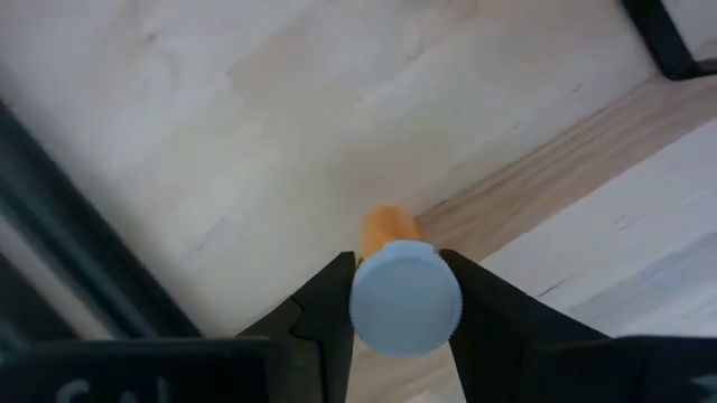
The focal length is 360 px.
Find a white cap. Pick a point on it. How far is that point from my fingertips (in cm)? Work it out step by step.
Where the fingertips would meet: at (395, 268), depth ≈ 11.0 cm
White cap: at (407, 300), depth ≈ 8.4 cm
Ahead = object depth - fingertip depth = 8.4 - 11.0 = -2.6 cm
Right of the fingertips ≈ 0.0 cm
Down from the fingertips ≈ 0.3 cm
Distance = √(ahead² + right² + down²) = √((-2.6)² + 0.0² + 0.3²) = 2.6 cm
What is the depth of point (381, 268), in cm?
8.4
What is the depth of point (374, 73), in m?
0.151
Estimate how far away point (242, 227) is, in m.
0.168
